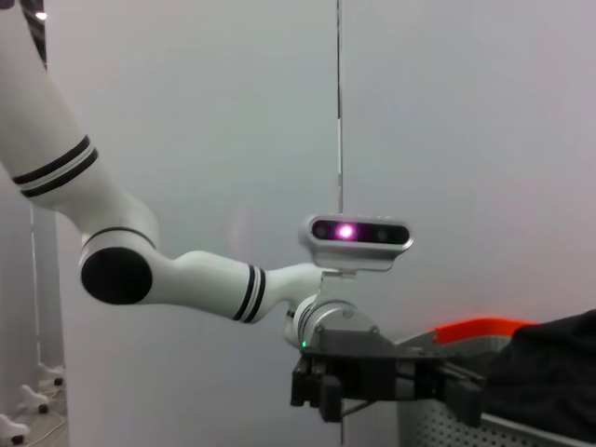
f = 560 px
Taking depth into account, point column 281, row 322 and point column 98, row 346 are 26.1 centimetres apart.
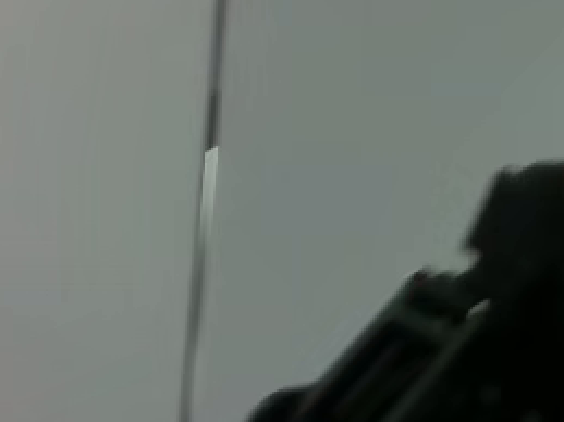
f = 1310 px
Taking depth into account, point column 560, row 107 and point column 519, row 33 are 6.2 centimetres apart.
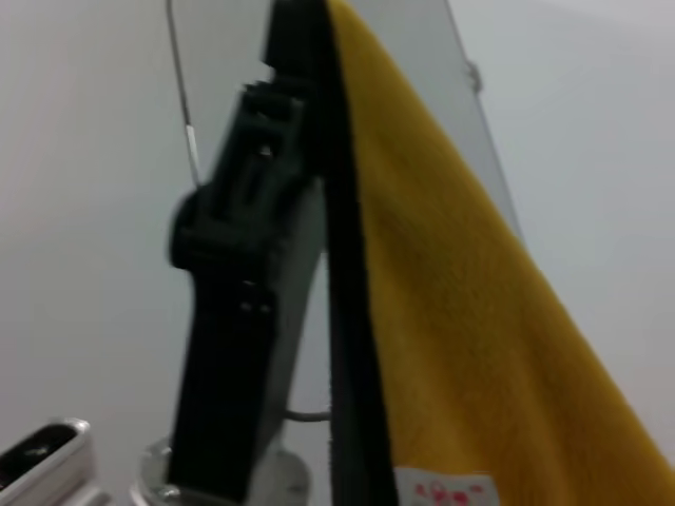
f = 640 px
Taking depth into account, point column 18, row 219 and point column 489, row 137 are 60.7 centimetres apart.
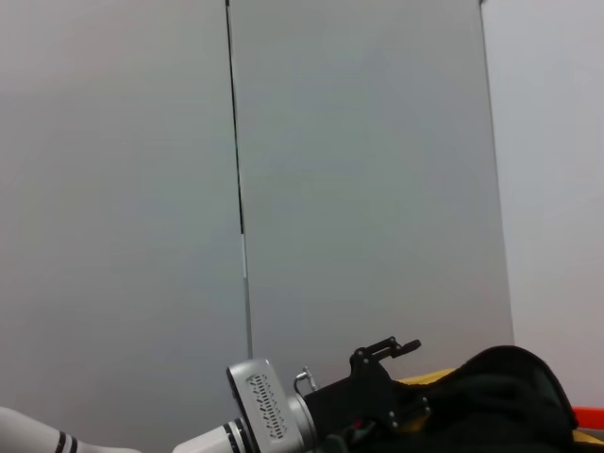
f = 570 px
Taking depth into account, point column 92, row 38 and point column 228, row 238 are 32.9 centimetres apart.
